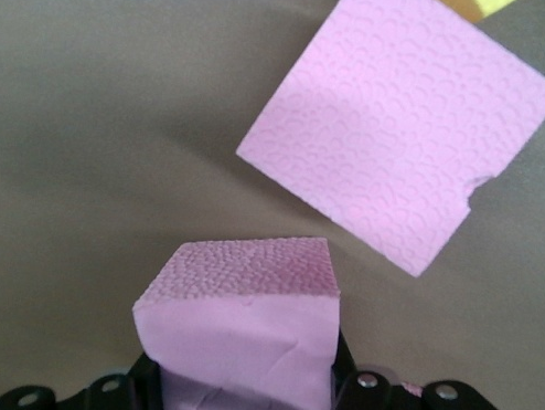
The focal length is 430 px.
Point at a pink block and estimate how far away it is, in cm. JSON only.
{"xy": [403, 107], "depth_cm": 10.8}
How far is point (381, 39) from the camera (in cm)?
10.6
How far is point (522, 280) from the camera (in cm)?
17.4
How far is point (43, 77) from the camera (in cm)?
17.0
